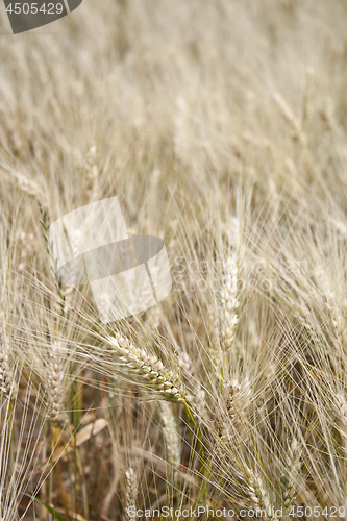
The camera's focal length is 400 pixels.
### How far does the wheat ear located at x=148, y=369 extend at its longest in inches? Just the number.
2.8

